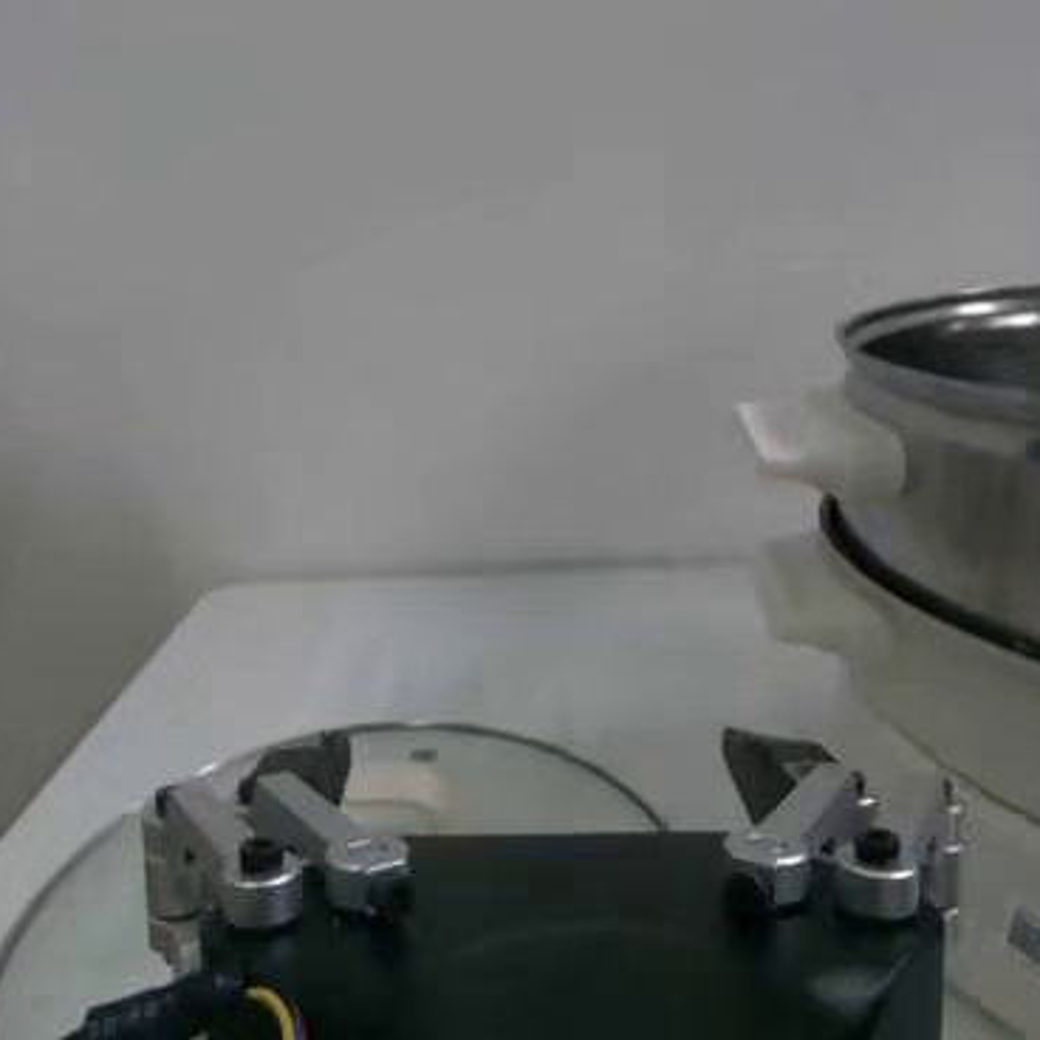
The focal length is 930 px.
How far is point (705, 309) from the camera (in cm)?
65.4
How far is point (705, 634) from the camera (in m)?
0.60
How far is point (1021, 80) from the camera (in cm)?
59.0
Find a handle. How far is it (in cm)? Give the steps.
Pixel: (826, 450)
Edges: (753, 443), (900, 443)
Size in pixels = 900 - 753 = 147 px
Actual size ≈ 4.7 cm
Distance from the camera = focal length · actual size / size in pixels = 930 · 4.7 / 147 = 29.7 cm
